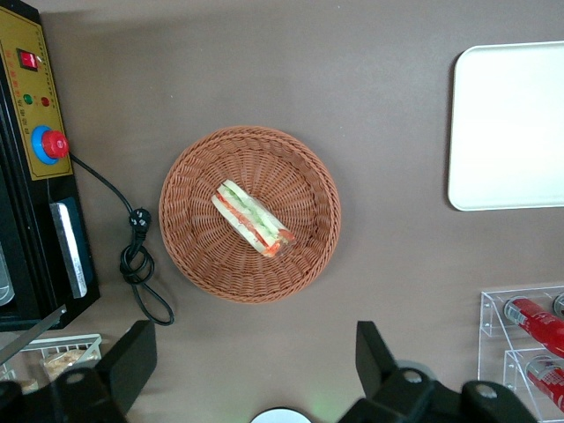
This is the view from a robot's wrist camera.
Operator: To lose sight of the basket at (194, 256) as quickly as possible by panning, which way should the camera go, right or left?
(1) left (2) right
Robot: 2
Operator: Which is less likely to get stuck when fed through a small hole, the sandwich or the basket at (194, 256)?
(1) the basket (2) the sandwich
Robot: 2
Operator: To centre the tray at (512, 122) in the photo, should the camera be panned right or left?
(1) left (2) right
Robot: 2
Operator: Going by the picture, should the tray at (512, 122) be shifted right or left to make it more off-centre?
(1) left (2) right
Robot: 2
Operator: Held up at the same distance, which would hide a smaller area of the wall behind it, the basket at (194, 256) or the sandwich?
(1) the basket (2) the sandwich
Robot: 2
